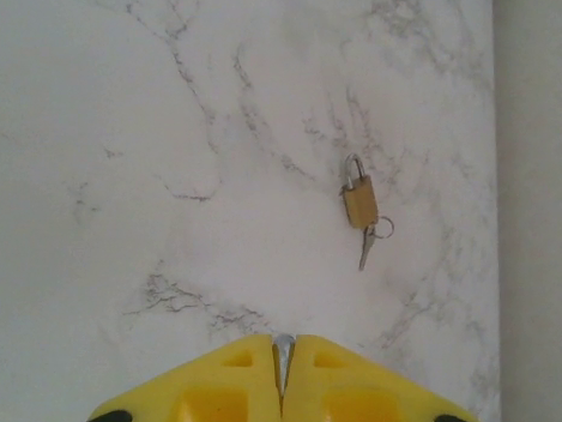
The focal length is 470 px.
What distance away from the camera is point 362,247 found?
0.968 feet

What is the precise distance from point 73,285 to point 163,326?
0.039 m

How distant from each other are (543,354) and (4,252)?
673mm

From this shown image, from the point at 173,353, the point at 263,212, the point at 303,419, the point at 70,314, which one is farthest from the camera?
the point at 263,212

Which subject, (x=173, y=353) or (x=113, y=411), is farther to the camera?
(x=173, y=353)

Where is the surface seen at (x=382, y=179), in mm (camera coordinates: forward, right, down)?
(324, 70, -22)

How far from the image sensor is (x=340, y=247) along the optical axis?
0.273 metres

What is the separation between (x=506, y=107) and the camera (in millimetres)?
664

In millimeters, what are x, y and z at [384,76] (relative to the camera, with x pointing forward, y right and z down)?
(332, 73, -95)

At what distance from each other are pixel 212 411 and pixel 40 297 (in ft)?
0.273

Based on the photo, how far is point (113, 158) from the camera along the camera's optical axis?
153mm

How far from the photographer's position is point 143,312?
0.160 metres

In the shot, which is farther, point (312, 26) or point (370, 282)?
point (370, 282)

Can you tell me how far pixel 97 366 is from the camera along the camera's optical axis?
14.5cm

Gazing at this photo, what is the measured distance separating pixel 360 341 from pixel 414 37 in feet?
0.817

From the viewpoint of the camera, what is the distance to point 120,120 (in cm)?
15.6

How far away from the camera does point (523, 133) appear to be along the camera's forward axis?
0.650 metres

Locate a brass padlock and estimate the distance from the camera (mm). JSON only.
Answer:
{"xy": [360, 202], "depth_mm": 278}
